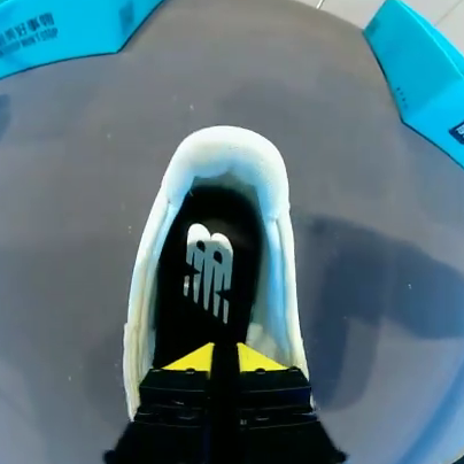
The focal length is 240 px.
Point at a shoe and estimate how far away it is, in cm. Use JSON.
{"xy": [214, 278], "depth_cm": 14.5}
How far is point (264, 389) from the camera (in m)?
0.072
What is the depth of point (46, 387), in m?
0.153
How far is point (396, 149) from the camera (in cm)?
23.9
